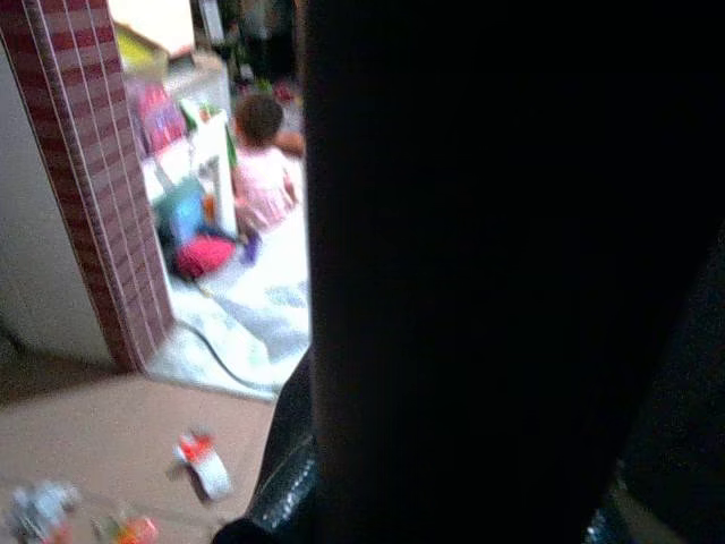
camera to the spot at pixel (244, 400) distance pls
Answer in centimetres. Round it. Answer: 103 centimetres
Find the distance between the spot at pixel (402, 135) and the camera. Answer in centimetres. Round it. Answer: 6 centimetres
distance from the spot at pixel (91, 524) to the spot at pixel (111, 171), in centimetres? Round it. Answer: 63 centimetres
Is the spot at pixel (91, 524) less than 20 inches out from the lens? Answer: Nope
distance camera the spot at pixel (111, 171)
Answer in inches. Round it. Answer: 34 inches
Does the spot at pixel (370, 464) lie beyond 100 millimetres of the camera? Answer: Nope
